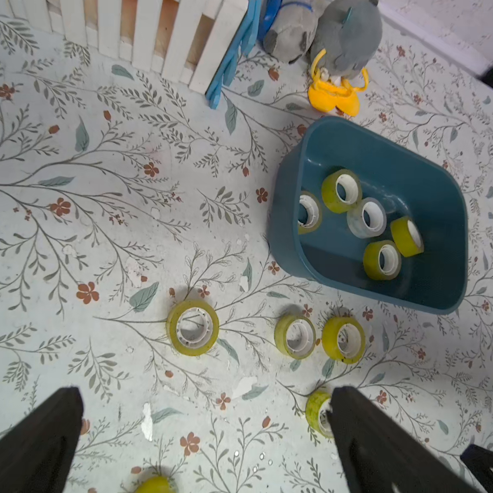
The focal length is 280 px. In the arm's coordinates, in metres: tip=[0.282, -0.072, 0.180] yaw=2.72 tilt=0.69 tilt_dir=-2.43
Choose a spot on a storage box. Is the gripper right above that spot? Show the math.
Storage box: at (437, 188)
Where the gripper would land: (150, 328)
Gap right in the picture ≈ 0.353 m
Gap up in the picture ≈ 0.155 m
Picture right, in the arm's axes = (cos(yaw), sin(yaw)) = (cos(2.72), sin(2.72)) = (-0.912, 0.409)
Picture up, in the arm's axes = (-sin(yaw), cos(yaw)) = (-0.409, -0.912)
Move = gap right * picture right + gap up * picture up = 0.353 * (-0.912, 0.409) + 0.155 * (-0.409, -0.912) = (-0.385, 0.003) m
Target = tip + move = (0.282, -0.072) + (-0.385, 0.003) = (-0.103, -0.069) m
Distance to move = sqrt((-0.385)^2 + 0.003^2) = 0.385 m
Lined up (within 0.02 m)? 0.385 >= 0.02, so no
